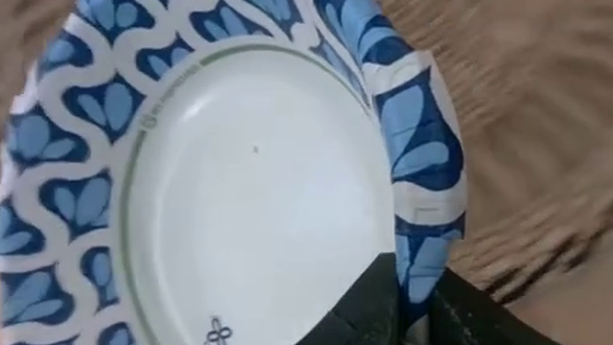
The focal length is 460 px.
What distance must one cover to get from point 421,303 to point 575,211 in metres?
0.112

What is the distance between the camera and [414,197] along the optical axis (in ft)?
0.273

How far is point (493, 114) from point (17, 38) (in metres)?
0.222

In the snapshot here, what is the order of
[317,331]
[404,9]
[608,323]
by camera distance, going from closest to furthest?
[317,331]
[608,323]
[404,9]

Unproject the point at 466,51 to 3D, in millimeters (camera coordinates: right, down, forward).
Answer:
(65, -49, 180)

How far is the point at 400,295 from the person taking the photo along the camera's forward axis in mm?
82

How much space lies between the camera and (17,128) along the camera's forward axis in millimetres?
162

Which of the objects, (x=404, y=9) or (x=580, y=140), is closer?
(x=580, y=140)

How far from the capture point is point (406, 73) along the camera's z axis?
0.087m

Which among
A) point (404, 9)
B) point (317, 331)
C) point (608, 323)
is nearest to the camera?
point (317, 331)

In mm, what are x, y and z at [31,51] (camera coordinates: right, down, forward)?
(-127, -56, 232)

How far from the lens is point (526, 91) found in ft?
0.563

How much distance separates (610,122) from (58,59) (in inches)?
7.81

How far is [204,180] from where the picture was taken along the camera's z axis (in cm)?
16.4

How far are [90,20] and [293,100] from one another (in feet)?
0.233

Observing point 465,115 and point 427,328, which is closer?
point 427,328

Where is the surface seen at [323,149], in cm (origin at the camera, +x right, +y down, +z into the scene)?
(0.5, -0.7, 13.5)

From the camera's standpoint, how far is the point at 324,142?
0.443 feet

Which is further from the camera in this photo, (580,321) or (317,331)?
(580,321)

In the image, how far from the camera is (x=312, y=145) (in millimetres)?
138

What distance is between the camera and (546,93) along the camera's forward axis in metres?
0.170

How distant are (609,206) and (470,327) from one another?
12.8 cm

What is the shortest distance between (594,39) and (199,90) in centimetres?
15.3
